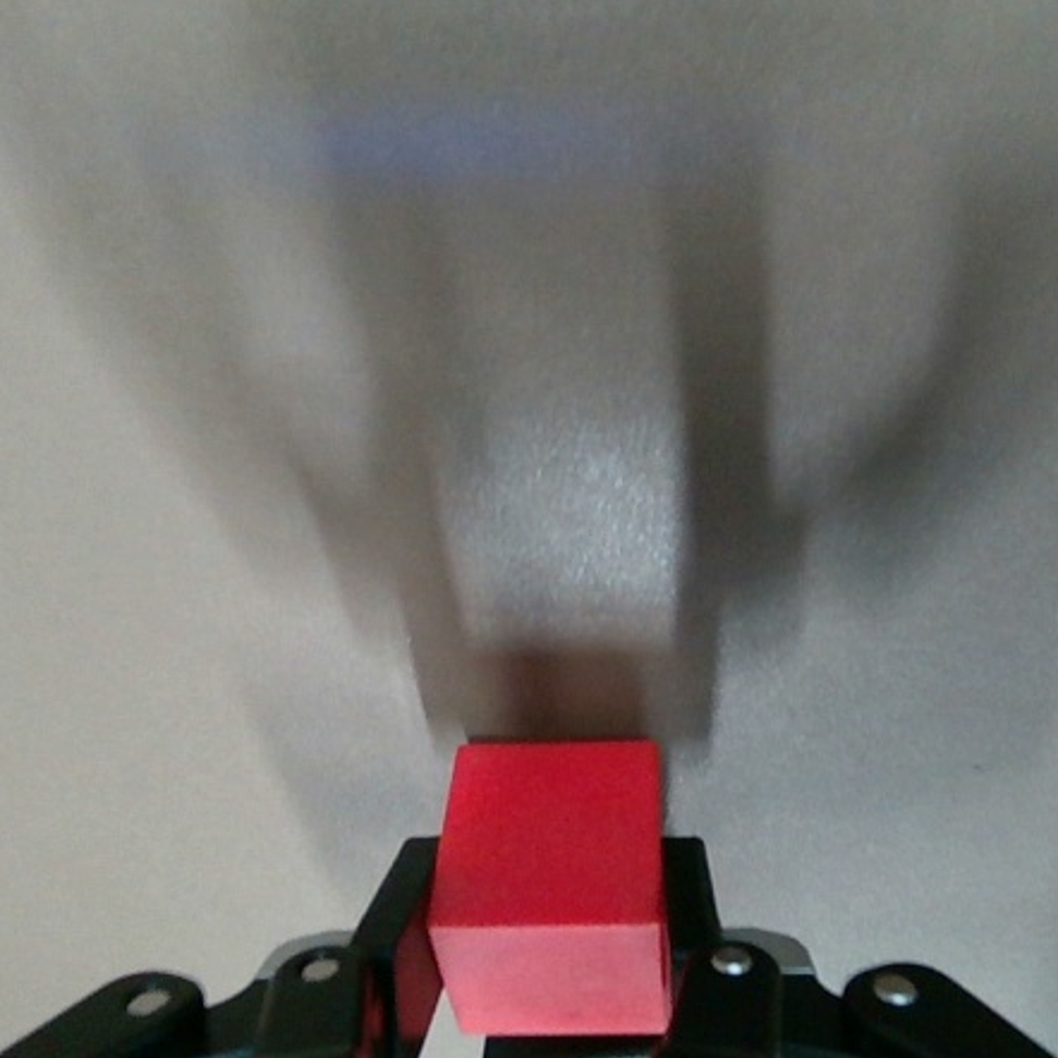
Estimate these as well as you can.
Q: Check whether the width of the red cube @ 558,884 is under 0.8 in.
(A) Yes
(B) No
A: B
Q: What's the distance from my viewpoint to the red cube @ 558,884?
(A) 5.6 in
(B) 21.0 in
(C) 41.0 in
(D) 10.8 in
A: A
